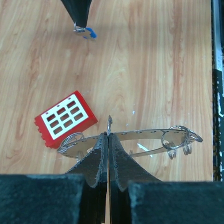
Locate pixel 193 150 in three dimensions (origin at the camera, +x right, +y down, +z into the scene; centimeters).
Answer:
(13.6, 6.5, 33.8)

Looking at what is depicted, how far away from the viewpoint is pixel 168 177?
331 millimetres

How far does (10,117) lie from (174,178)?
1.117 ft

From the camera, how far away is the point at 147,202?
0.105 ft

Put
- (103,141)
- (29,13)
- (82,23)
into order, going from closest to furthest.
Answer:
(103,141) < (82,23) < (29,13)

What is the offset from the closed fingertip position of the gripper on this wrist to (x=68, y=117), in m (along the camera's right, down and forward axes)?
(-0.074, -0.009, 0.207)

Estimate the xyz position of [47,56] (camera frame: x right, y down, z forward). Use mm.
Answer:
(-143, -123, 450)

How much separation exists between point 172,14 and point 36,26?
1.040 ft

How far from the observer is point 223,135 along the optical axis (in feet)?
1.104

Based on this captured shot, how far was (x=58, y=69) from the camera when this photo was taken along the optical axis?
43.4cm

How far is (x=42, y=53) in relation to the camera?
1.491 feet

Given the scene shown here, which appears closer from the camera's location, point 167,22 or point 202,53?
point 202,53

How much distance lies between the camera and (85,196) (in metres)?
0.035

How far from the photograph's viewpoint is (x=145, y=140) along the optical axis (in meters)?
0.356

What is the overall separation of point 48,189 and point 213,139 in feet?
1.194

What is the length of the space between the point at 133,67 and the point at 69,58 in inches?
5.63

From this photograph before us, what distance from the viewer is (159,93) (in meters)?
0.379

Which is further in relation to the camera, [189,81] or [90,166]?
[189,81]

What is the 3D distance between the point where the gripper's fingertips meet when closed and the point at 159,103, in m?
0.244

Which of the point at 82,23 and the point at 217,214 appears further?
the point at 82,23

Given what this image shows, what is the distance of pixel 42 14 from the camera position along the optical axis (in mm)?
494

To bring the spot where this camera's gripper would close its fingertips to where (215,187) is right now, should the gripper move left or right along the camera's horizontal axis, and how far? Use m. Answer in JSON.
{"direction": "right", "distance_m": 0.020}

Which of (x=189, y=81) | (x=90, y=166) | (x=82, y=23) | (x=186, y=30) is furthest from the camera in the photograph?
(x=186, y=30)

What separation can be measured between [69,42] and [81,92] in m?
0.129

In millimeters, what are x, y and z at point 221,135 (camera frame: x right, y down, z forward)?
(183, 39, 337)

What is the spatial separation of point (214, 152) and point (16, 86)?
0.415 metres

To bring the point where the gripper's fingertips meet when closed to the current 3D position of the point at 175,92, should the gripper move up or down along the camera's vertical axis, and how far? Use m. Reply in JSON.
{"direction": "up", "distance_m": 0.056}
